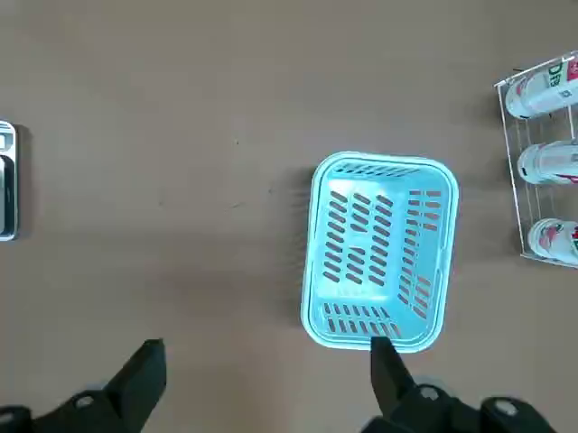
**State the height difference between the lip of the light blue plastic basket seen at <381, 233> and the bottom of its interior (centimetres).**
14.8

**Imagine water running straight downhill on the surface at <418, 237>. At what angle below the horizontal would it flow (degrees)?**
86

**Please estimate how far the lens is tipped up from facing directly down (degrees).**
4

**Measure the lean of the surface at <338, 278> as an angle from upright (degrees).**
89

